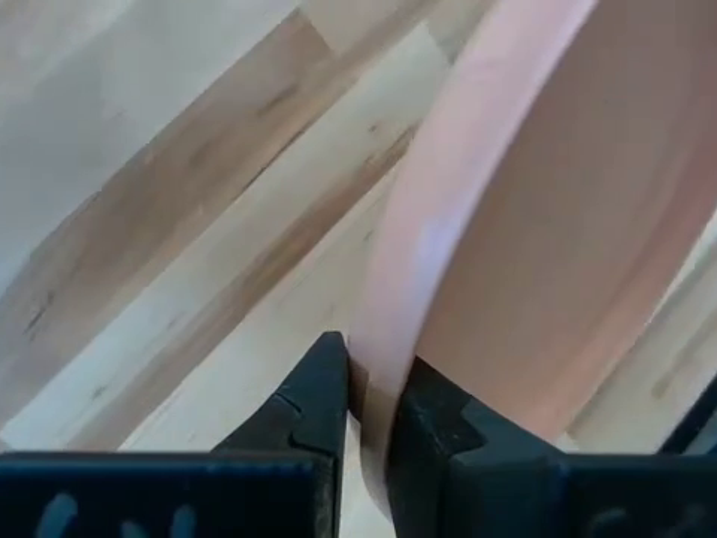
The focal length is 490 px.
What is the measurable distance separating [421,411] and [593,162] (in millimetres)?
107

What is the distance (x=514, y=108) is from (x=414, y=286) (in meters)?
0.030

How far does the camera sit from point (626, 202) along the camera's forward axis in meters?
0.165

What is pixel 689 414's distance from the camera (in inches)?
15.64

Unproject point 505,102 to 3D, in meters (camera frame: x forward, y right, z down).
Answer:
(0.073, 0.021, -0.025)

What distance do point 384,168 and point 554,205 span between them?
0.410 feet

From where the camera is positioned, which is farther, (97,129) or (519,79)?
(97,129)

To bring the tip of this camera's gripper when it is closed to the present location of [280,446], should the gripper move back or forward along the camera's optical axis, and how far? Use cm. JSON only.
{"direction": "back", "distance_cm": 5.1}

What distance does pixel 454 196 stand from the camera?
2.97 inches

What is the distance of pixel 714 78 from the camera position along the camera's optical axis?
157mm

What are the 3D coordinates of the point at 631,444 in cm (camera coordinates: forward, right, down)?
(37.6, 20.3, 13.2)

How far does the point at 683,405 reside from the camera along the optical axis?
1.294 ft

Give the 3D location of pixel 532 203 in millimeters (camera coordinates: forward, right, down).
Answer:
(135, 47, -18)

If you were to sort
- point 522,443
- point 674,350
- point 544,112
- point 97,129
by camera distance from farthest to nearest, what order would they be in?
point 674,350 → point 97,129 → point 544,112 → point 522,443

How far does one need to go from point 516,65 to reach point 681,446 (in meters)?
0.429

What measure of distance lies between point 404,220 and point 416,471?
39 millimetres

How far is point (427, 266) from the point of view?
0.077 m

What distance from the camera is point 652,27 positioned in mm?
132

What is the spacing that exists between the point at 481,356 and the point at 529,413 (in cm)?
4.5

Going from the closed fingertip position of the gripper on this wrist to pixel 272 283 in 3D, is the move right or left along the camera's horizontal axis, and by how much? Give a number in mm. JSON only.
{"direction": "left", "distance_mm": 44}

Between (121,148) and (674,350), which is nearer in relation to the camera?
(121,148)

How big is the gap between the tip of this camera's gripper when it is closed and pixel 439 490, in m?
0.049

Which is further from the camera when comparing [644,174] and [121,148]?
[121,148]

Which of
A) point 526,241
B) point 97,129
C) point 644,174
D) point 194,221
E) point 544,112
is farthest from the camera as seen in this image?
point 194,221

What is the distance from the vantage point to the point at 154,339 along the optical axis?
0.218 meters

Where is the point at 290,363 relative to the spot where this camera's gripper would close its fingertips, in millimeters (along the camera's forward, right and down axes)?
(139, -37, 29)

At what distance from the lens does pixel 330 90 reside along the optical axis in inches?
9.27
